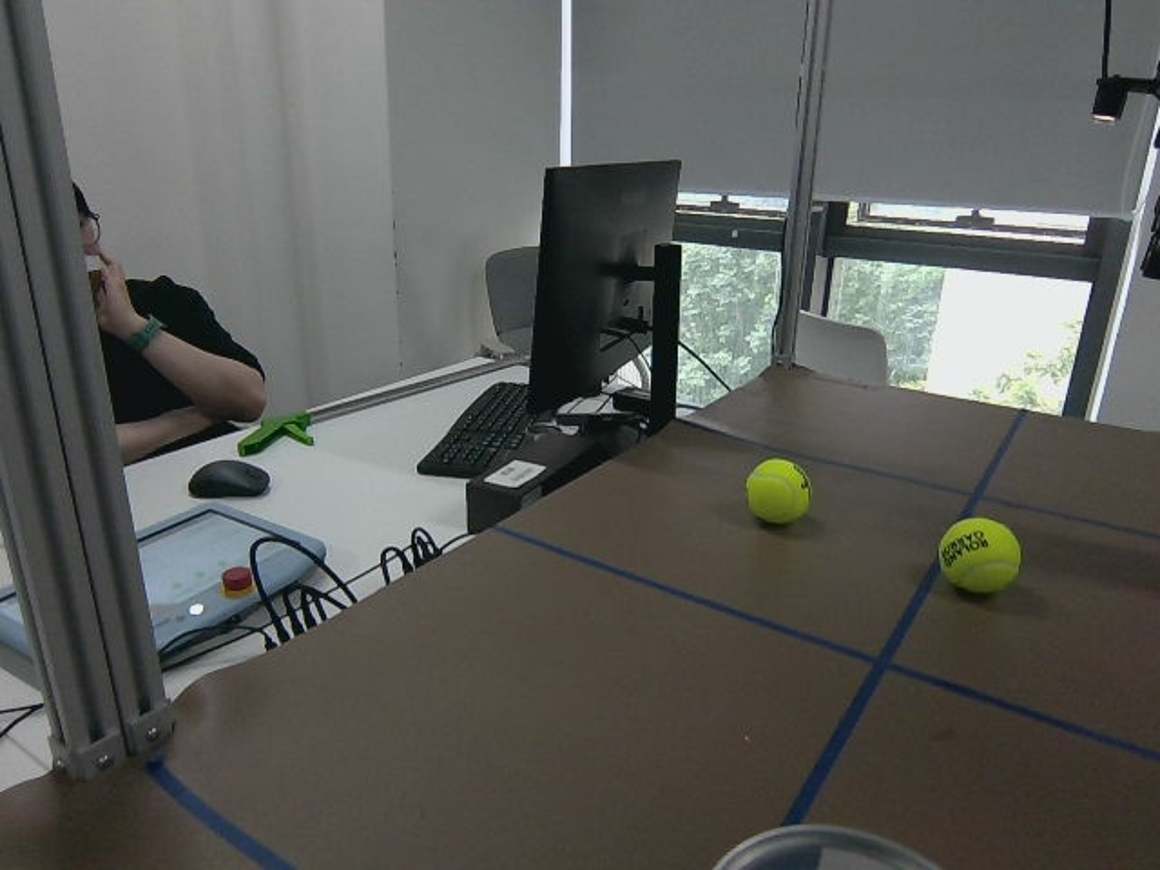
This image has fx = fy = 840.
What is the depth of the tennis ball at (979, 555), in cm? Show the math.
Real size ≈ 6.5 cm
Endpoints: (979, 519), (979, 591)
Apparent size = 591 − 519 = 72 px
Depth = focal length × real size / apparent size = 840 × 6.5 / 72 = 75.8 cm
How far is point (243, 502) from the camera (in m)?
1.158
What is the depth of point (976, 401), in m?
1.308
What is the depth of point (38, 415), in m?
0.455
